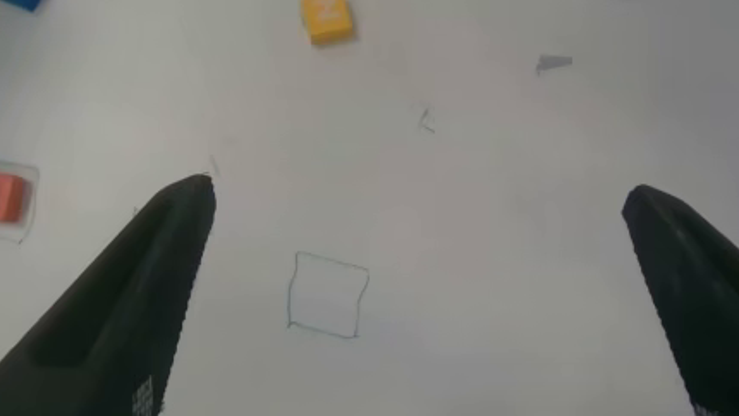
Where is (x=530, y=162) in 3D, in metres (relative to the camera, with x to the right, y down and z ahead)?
(0.114, -0.032, 0.396)

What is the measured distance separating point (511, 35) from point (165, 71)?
24.6 centimetres

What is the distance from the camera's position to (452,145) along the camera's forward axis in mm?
393

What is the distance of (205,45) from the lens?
15.31 inches

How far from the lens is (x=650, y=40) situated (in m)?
0.417

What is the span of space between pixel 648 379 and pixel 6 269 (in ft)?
1.424

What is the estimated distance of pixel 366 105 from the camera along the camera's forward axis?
392 mm

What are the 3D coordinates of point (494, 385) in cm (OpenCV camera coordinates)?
(8.4, 12.0, 37.0)

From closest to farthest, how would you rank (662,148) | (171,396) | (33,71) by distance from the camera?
(171,396)
(33,71)
(662,148)

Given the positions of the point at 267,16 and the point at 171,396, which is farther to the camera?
the point at 267,16

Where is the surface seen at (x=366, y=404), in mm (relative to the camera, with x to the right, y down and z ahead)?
(-1, 129, 362)

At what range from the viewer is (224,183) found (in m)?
0.376

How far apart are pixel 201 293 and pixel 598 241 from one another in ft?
0.901

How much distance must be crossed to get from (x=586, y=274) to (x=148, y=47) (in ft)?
1.119

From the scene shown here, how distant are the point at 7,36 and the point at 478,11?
0.326m

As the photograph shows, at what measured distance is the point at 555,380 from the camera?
0.374 metres

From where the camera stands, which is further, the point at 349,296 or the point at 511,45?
the point at 511,45

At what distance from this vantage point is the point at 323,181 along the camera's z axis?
1.253ft

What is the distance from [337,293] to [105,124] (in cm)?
19.2

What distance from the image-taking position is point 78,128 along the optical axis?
14.69 inches

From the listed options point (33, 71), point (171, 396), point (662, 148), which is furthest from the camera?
point (662, 148)

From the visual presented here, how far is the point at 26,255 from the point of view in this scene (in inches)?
14.11

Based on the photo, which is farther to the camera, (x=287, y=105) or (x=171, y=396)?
(x=287, y=105)
